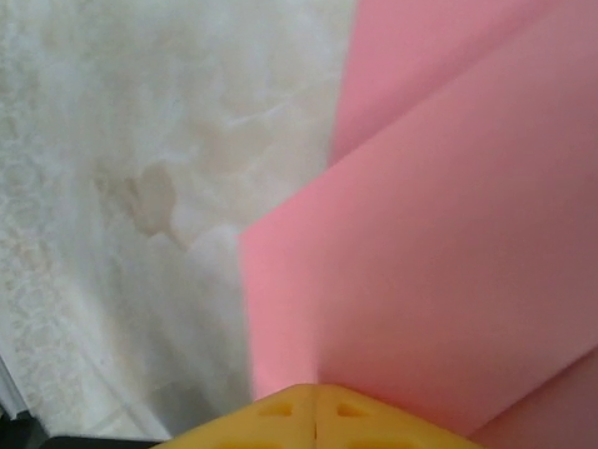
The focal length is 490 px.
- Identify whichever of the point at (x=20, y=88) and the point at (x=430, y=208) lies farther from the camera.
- the point at (x=20, y=88)
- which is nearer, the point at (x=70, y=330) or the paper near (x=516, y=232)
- the paper near (x=516, y=232)
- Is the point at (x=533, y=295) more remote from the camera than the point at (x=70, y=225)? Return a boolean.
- false
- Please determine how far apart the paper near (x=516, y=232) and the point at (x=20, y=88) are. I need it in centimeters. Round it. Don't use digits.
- twenty-nine centimetres
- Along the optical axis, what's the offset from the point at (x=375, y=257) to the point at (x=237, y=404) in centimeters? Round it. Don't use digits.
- six centimetres
